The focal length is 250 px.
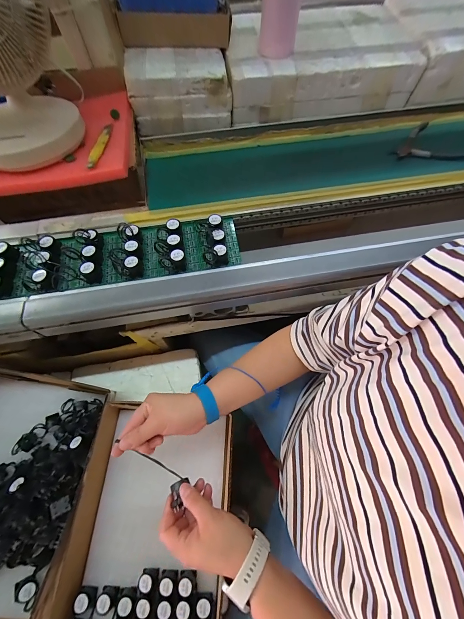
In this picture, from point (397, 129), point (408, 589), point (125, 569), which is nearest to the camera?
point (408, 589)

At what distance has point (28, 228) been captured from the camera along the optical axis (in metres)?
0.432

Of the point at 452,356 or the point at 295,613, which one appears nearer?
the point at 452,356

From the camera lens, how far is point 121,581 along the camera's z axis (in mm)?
411

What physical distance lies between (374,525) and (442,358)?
0.466 feet

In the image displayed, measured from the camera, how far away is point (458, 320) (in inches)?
7.40

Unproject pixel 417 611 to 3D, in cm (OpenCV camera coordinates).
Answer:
(11.8, 19.2, 16.1)

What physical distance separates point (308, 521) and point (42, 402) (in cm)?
51.7

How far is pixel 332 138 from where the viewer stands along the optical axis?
545mm

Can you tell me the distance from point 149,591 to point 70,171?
2.274 ft

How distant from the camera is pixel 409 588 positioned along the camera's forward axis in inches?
6.66

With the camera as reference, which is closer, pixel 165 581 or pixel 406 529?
pixel 406 529

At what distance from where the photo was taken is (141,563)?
0.423 meters

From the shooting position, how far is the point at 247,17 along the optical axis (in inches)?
24.80

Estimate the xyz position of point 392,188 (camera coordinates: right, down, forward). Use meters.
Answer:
(0.297, -0.224, 0.469)

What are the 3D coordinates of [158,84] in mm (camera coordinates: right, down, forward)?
(-151, -464, 524)

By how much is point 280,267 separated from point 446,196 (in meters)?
0.389

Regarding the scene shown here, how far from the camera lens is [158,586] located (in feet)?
1.291

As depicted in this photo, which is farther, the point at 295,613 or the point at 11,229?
the point at 11,229

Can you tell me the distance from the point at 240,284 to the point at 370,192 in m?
0.311

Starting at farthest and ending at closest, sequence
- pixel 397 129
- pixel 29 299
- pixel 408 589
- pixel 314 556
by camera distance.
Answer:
pixel 397 129, pixel 29 299, pixel 314 556, pixel 408 589

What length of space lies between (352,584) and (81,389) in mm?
473

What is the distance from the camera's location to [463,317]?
186mm
